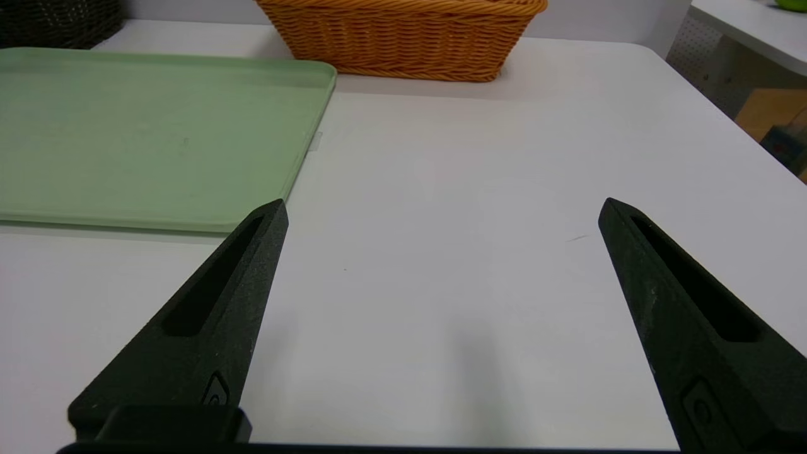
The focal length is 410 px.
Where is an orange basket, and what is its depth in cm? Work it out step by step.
Location: (444, 40)
Opposite edges: (284, 40), (517, 40)
Size in pixels = 517 - 284 = 233 px
True size ≈ 24.0 cm
Distance = focal length × true size / size in pixels = 410 × 24.0 / 233 = 42.2 cm
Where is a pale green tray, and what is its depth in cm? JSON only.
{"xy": [155, 140], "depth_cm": 33.9}
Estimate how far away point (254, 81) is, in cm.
42.6
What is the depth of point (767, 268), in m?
0.26
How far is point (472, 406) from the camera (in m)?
0.19
